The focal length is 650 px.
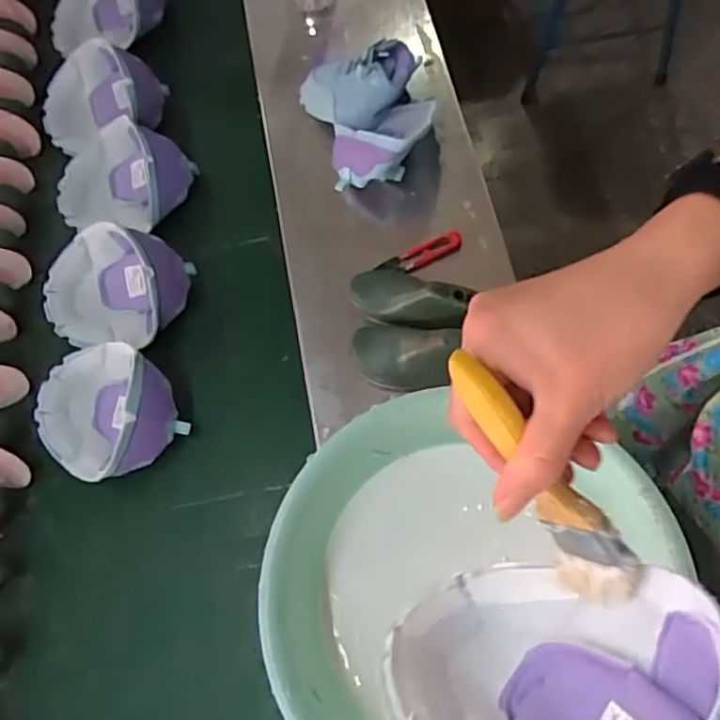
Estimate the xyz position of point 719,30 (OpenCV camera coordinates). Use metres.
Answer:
(0.866, -0.793, 1.559)

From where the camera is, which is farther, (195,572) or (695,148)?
(695,148)

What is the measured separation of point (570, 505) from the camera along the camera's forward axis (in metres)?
0.290

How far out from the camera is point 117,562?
666mm

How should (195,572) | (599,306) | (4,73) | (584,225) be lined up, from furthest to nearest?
(584,225) > (4,73) > (195,572) > (599,306)

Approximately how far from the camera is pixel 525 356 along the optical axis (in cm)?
27.3

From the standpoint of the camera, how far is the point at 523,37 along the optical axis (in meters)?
1.720

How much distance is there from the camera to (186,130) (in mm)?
840

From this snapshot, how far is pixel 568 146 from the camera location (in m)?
1.583

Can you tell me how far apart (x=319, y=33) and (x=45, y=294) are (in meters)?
0.489

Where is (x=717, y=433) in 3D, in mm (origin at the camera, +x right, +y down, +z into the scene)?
(267, 55, 483)

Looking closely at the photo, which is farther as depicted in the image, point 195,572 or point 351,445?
point 195,572

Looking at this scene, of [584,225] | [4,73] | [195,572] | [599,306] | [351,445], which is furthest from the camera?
[584,225]

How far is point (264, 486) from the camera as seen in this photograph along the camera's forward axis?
671 mm

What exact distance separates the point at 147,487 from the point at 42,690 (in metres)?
0.210

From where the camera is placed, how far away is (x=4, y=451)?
2.238 ft

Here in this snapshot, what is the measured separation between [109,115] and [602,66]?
129.1 cm

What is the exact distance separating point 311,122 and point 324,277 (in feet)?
0.669

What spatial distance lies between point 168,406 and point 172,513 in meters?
0.111

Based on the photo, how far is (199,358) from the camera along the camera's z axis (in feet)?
2.356

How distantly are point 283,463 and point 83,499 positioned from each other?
218mm

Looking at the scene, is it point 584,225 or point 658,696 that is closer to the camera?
point 658,696

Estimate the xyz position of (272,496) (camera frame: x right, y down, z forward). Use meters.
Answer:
(-0.090, 0.141, 0.665)
